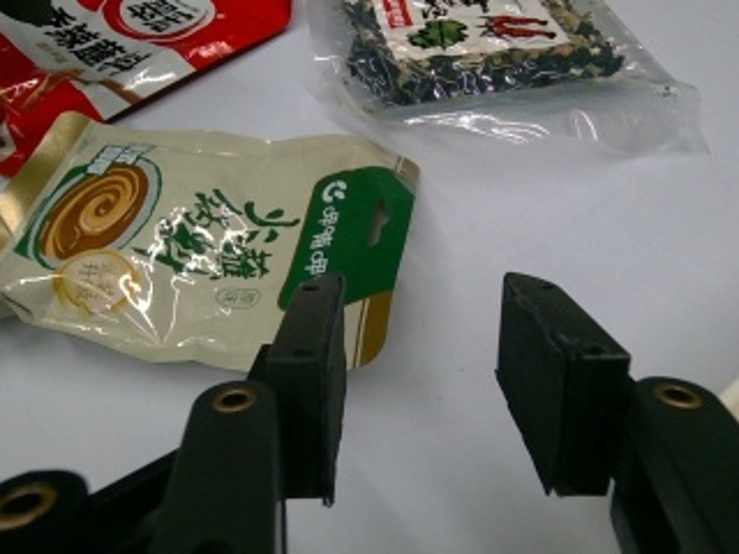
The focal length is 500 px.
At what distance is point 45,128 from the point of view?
0.252m

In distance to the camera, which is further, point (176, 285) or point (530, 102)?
point (530, 102)

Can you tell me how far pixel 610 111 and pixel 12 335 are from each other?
0.275m

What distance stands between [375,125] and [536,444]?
0.677 ft

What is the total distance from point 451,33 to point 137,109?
17.8cm

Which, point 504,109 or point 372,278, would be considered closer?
point 372,278

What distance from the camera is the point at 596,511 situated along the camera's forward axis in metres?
0.148

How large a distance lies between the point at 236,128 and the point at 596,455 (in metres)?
0.240

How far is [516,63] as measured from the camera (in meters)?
0.259

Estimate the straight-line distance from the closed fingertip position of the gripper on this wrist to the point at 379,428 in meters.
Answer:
0.071

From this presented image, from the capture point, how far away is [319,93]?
0.277 m

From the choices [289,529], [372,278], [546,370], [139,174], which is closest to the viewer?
[546,370]

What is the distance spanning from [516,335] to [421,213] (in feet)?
0.446

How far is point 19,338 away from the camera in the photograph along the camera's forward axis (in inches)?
7.74

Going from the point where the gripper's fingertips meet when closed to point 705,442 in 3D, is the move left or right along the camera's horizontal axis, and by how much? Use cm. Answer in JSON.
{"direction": "right", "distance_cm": 2.8}

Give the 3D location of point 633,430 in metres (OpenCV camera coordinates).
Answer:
(0.035, 0.020, 0.065)

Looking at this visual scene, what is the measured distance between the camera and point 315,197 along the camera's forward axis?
22.0 centimetres

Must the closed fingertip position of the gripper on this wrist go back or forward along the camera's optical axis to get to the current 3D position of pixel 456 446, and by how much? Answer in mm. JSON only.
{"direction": "forward", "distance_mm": 50}

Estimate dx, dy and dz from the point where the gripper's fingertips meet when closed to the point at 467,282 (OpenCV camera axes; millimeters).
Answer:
(28, -4, 87)

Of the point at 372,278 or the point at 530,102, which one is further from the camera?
the point at 530,102

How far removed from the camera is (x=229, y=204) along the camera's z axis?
8.75 inches

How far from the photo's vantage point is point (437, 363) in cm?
17.9

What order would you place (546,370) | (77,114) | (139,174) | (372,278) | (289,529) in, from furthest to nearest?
(77,114)
(139,174)
(372,278)
(289,529)
(546,370)

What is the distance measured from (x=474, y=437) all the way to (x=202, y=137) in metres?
0.191

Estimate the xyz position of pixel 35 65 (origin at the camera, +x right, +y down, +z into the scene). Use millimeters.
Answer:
(-184, -117, 280)

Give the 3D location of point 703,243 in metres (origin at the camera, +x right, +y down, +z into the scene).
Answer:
(0.139, -0.014, 0.204)

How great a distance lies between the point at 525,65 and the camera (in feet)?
0.845
